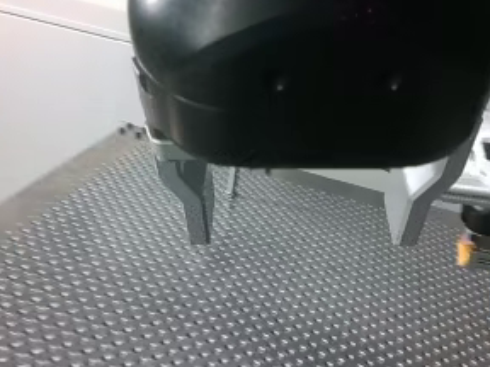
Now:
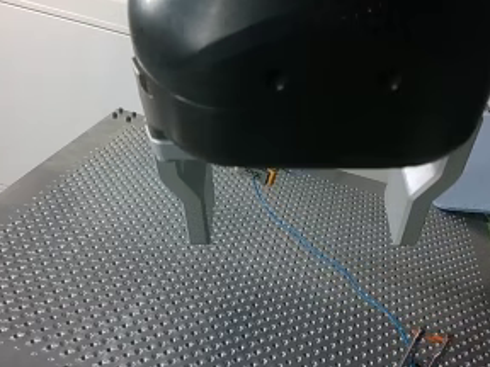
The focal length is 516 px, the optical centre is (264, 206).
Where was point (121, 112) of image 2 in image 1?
[130, 128]
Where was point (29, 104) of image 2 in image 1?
[39, 126]
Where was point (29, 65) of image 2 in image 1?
[39, 83]
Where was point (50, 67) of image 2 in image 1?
[61, 85]
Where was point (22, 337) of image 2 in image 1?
out of view
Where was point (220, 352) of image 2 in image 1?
out of view
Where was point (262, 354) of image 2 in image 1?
out of view
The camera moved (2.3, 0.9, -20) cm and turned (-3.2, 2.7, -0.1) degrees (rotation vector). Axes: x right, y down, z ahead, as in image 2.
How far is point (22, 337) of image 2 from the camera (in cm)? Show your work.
Same point in image 1: out of view, so can't triangulate
Depth ≈ 57.5 cm
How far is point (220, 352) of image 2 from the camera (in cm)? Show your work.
Same point in image 1: out of view, so can't triangulate
Depth ≈ 61.4 cm
